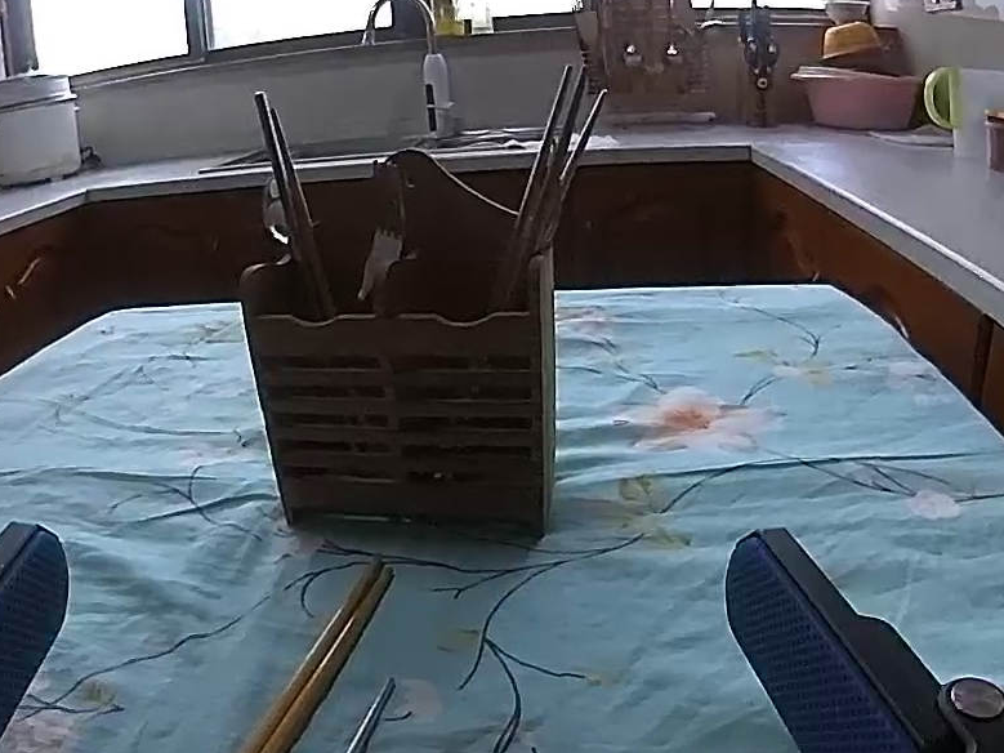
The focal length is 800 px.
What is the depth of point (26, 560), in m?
0.094
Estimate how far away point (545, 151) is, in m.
0.372
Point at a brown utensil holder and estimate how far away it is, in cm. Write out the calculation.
Position in the image: (400, 418)
Opposite edges: (261, 401), (553, 390)
Span in pixels = sqrt((553 - 261)**2 + (401 - 390)**2) = 292 px
True span ~ 14.8 cm
Distance = focal length * true span / span in pixels = 800 * 14.8 / 292 = 40.5 cm
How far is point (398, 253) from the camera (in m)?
0.412
